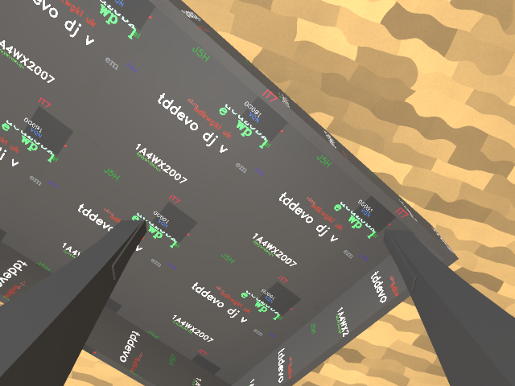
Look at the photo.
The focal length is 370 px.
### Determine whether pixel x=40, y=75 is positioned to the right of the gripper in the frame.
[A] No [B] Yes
A

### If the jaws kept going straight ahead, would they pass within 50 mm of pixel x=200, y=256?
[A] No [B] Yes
A

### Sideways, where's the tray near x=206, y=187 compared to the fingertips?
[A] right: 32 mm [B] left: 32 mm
B

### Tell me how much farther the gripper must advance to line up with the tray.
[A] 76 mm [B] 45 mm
A

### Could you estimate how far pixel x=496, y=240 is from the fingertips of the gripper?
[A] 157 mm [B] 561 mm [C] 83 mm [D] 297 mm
A

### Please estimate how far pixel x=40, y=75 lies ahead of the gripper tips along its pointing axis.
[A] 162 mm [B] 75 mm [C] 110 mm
B

